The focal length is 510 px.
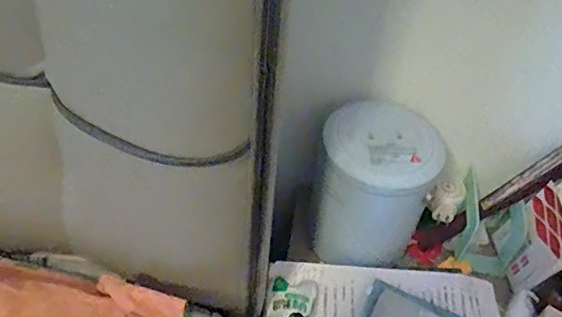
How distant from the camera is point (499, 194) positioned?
2.381ft

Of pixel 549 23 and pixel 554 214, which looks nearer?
pixel 549 23

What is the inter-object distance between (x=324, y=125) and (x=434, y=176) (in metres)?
0.15

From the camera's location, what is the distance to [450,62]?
0.62 metres

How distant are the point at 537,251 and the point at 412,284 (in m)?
0.18

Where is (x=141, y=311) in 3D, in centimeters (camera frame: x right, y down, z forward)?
(-12.7, 14.0, 46.6)

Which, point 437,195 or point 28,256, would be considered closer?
point 28,256

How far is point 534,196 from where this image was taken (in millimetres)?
711

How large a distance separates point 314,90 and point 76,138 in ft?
0.91

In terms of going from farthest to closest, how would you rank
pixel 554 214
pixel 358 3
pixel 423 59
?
pixel 554 214, pixel 423 59, pixel 358 3

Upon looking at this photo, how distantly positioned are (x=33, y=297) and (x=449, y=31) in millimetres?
527

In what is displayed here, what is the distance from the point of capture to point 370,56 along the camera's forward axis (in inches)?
23.95

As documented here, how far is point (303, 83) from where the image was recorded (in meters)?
0.60

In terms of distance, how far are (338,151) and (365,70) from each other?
0.344ft

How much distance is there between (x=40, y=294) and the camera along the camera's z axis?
492mm

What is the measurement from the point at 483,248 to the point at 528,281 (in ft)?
0.32

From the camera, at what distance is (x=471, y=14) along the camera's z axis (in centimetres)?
58.1

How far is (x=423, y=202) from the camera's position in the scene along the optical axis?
626mm

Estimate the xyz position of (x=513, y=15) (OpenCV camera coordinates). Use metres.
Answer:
(0.264, -0.162, 0.577)

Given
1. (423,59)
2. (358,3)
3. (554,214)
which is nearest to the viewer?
(358,3)

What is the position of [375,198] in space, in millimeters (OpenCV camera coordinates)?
(112, 48, 604)

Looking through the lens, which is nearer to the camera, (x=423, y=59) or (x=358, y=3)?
(x=358, y=3)

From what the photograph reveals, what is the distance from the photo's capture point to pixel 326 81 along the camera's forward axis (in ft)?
2.01
